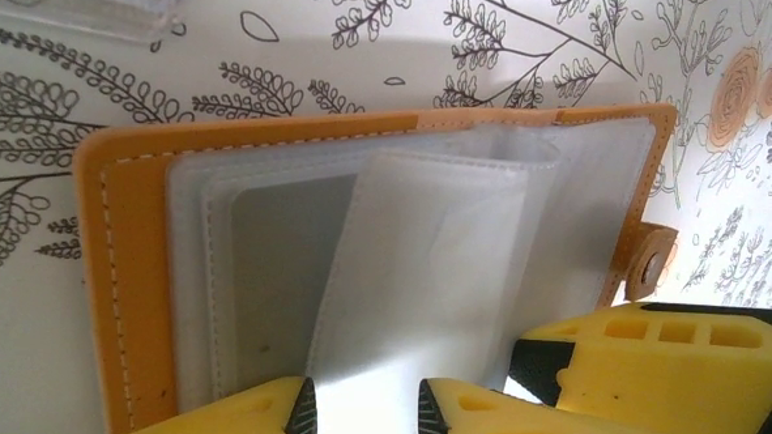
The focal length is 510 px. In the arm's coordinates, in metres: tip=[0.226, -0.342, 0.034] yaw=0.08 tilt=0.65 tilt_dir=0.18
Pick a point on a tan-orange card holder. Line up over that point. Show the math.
Tan-orange card holder: at (123, 164)
Where the gripper would land: (334, 369)
Offset right in the picture: about -0.030 m
Offset up in the picture: about 0.049 m
Picture right, in the arm's axes = (cos(yaw), sin(yaw)) = (cos(0.08), sin(0.08)) = (0.997, 0.080)
Picture up, in the arm's axes = (-sin(yaw), cos(yaw)) = (-0.080, 0.997)
Move = offset right * picture right + offset up * picture up = -0.030 * (0.997, 0.080) + 0.049 * (-0.080, 0.997) = (-0.034, 0.046) m
New position = tip + move = (0.226, -0.342) + (-0.034, 0.046) = (0.192, -0.296) m
Length of the move = sqrt((-0.034)^2 + 0.046^2) = 0.057 m
Lined up already (within 0.02 m)? 0.057 >= 0.02, so no
